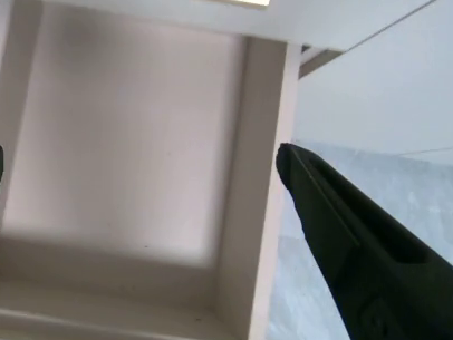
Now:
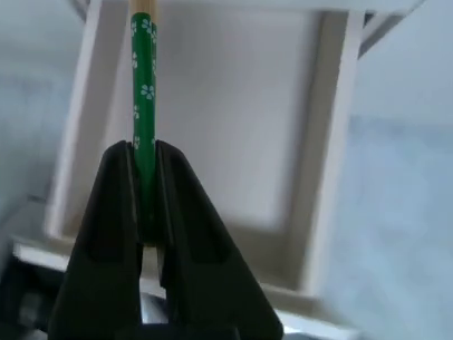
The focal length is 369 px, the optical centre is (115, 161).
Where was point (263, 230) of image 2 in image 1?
[192, 264]
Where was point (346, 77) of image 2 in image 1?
[283, 110]
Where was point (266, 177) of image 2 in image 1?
[193, 207]
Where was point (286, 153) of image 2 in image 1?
[213, 181]
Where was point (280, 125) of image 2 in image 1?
[207, 151]
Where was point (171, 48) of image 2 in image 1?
[91, 61]
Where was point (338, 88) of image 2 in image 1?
[275, 122]
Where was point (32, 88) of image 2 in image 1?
out of view
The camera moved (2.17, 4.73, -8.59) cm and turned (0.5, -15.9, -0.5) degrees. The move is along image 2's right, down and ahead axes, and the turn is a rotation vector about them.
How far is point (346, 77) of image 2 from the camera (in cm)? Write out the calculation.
In image 1: (283, 110)
Lens distortion: small
Without the rotation = (283, 110) rotated by (-0.5, 15.9, 0.5) degrees = (429, 106)
Disparity in x = 429 - 346 = 83 px
Pixels from centre = 429 - 115 = 314 px
Depth = (focal length * move right - pixels from centre * move ahead) / disparity = (369 * 2.17 - 314 * (-8.59)) / 83 = (800.73 - (-2697.26)) / 83 = 3497.99 / 83 = 42.1 cm
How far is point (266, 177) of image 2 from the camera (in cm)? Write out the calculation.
In image 1: (193, 207)
Lens distortion: small
Without the rotation = (193, 207) rotated by (-0.5, 15.9, 0.5) degrees = (310, 217)
Disparity in x = 310 - 266 = 44 px
Pixels from centre = 310 - 115 = 195 px
Depth = (focal length * move right - pixels from centre * move ahead) / disparity = (369 * 2.17 - 195 * (-8.59)) / 44 = (800.73 - (-1675.05)) / 44 = 2475.78 / 44 = 56.3 cm
